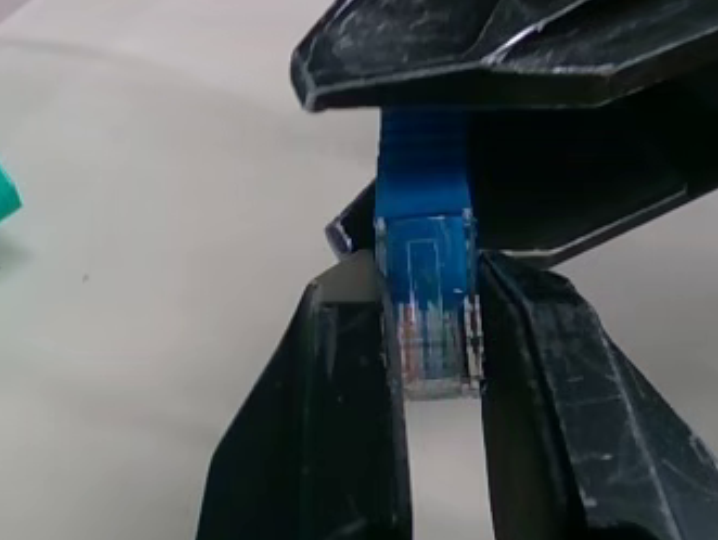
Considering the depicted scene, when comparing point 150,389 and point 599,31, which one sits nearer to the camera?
point 599,31

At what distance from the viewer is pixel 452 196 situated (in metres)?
0.092

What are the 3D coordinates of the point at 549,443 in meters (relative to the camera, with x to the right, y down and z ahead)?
(0.014, 0.013, 0.066)

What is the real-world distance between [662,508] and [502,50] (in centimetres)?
4.4

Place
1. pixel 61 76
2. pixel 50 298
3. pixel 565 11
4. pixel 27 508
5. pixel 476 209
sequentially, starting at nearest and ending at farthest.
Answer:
pixel 565 11, pixel 476 209, pixel 27 508, pixel 50 298, pixel 61 76

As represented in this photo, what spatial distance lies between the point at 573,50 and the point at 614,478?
0.042m

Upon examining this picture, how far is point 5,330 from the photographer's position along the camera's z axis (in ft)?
0.715

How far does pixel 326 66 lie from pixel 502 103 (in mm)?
18

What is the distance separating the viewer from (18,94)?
0.308 m

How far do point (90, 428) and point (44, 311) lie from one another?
0.143 ft

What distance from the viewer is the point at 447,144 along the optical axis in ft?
0.316

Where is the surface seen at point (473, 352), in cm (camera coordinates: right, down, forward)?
(1.2, 0.9, 9.1)

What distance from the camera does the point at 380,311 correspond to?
0.083m

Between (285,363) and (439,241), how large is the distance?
23 mm

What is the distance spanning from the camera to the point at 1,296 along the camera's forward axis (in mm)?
227

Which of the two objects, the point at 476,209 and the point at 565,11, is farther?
the point at 476,209

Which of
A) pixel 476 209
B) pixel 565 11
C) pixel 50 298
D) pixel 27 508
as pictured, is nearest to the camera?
pixel 565 11

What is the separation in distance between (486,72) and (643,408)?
35mm

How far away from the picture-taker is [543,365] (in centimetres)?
7.2

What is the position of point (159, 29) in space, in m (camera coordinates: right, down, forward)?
(-0.082, -0.099, 0.347)

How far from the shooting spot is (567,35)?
8.3 centimetres

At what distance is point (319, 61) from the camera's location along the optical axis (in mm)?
87

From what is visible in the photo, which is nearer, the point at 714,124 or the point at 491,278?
the point at 491,278
